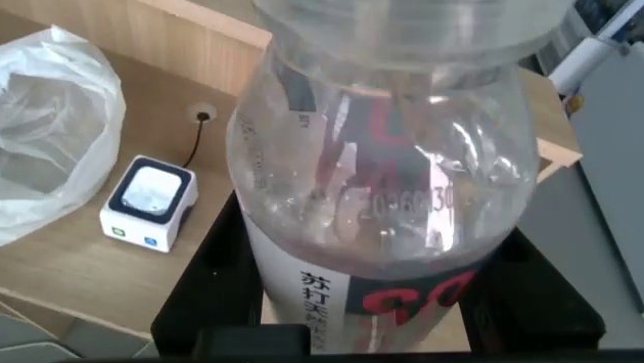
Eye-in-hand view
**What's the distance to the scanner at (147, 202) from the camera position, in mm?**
456 millimeters.

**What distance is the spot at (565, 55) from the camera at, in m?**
2.27 meters.

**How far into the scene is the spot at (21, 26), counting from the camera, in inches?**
25 inches.

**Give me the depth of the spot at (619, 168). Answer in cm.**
184 centimeters.

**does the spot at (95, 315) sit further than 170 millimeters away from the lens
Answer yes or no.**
Yes.

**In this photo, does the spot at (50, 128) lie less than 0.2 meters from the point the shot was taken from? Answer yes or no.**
No.

